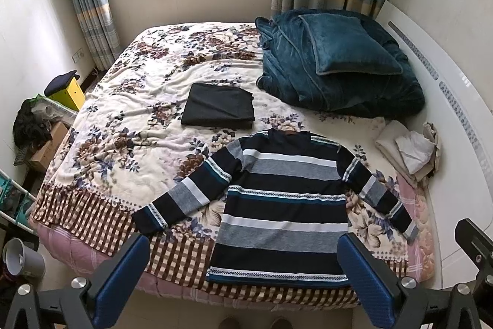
Q: Is the folded black garment located at (218, 107) wider than 200 mm in width?
(A) No (B) Yes
A: (B)
Q: The folded black garment located at (218, 107) is the destination. Which way should the pillow located at (340, 63) be pushed: left or right?
(A) left (B) right
A: (A)
